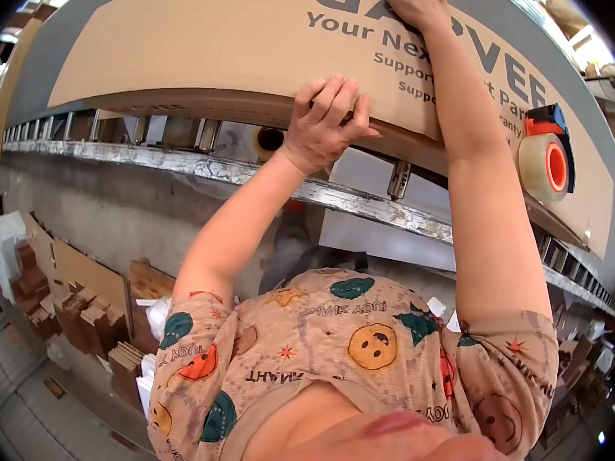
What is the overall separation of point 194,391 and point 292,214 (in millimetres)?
1100

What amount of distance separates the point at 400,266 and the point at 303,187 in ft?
3.518

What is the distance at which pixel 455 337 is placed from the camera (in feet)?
0.485

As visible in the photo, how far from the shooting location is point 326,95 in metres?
0.227

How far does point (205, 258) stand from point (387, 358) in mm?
235

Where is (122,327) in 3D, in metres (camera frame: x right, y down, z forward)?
(-1.518, 0.787, 1.380)

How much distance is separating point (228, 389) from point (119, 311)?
1.877 m

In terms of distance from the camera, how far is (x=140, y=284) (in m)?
1.302

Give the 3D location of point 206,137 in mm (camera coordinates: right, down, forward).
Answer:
(-204, -192, 429)

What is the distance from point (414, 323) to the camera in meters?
0.185

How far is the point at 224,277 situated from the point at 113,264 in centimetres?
179.8

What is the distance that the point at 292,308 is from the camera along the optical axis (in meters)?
0.238

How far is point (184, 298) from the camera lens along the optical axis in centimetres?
24.8

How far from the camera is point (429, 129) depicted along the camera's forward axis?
24.6 cm

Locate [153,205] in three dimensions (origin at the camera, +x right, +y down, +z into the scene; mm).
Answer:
(-1013, -179, 1324)

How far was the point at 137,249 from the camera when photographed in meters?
1.375

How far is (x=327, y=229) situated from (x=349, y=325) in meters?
0.873

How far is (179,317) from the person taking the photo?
222 millimetres
